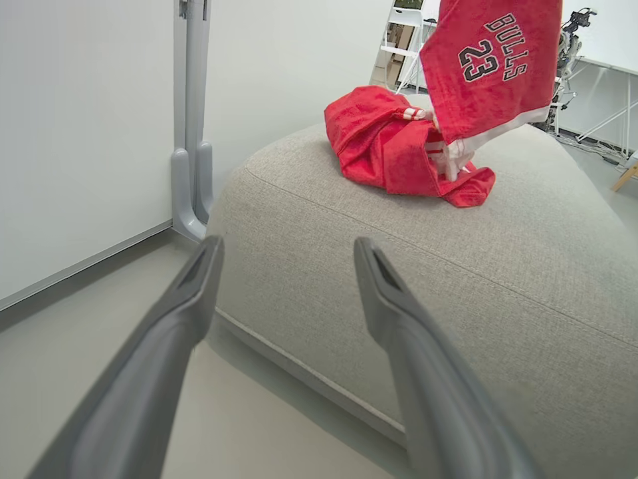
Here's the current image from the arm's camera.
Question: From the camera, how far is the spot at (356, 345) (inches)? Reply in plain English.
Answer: The z-distance from the camera to the spot at (356, 345) is 14.8 in.

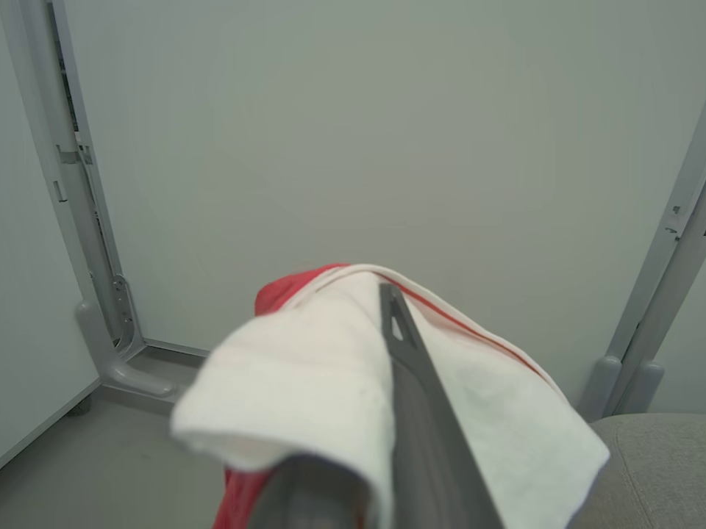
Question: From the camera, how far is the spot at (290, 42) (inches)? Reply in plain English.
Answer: The z-distance from the camera to the spot at (290, 42) is 20.5 in.

